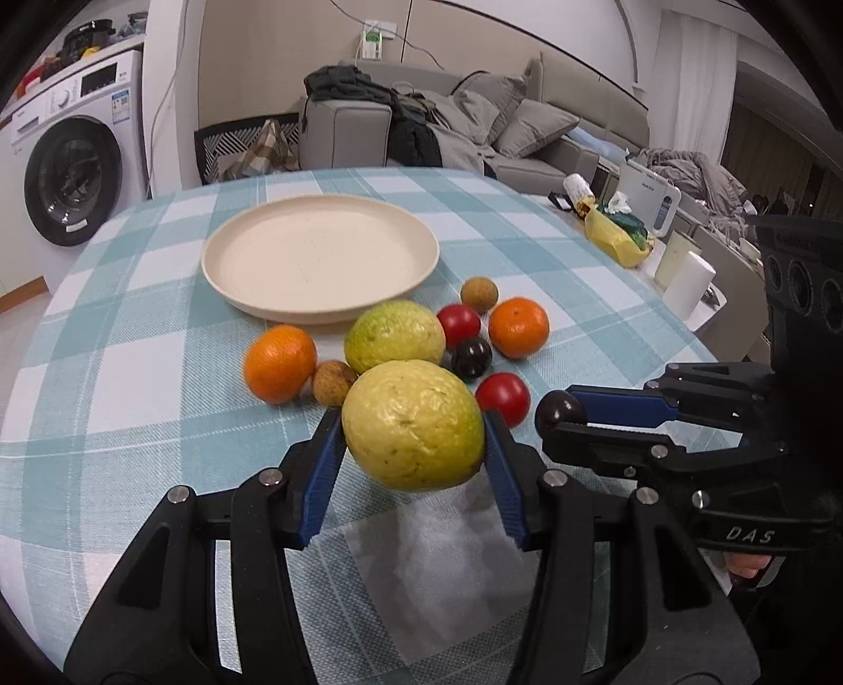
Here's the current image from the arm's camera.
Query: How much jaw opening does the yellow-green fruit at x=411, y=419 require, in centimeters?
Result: Around 4.9 centimeters
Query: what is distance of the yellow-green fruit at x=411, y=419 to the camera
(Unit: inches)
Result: Around 3.8 inches
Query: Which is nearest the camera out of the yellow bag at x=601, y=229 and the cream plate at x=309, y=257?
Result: The cream plate
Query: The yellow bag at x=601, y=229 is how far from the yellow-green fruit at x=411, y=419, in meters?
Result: Around 0.688 meters
